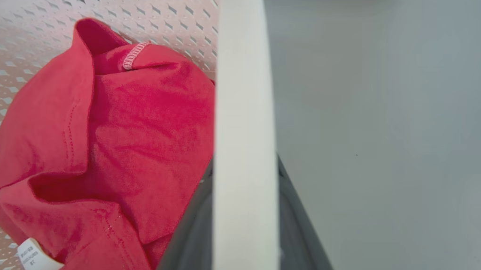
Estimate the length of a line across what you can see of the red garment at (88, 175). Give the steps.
Actual span ≈ 15.6 cm
Endpoints: (48, 255), (154, 45)
Span in pixels = √((154 − 48)² + (255 − 45)²) = 235 px
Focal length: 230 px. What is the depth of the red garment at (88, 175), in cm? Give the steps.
Depth = focal length × actual span ÷ span in pixels = 230 × 15.6 ÷ 235 = 15.3 cm
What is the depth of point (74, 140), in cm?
15.1
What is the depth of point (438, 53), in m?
0.175
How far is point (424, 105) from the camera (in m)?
0.171
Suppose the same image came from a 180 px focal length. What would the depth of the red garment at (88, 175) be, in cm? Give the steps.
Depth = focal length × actual span ÷ span in pixels = 180 × 15.6 ÷ 235 = 11.9 cm
